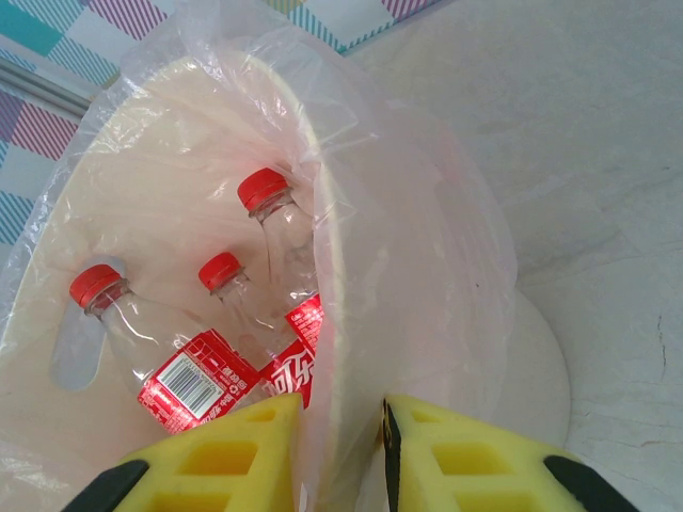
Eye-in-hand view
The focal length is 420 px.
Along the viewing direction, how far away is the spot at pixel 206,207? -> 27.9 cm
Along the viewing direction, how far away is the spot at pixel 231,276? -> 29.2 cm
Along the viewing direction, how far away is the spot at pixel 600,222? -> 33.0 cm
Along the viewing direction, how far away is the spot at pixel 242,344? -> 27.9 cm
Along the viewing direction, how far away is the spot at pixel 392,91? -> 51.5 cm
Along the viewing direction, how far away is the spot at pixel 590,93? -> 36.1 cm
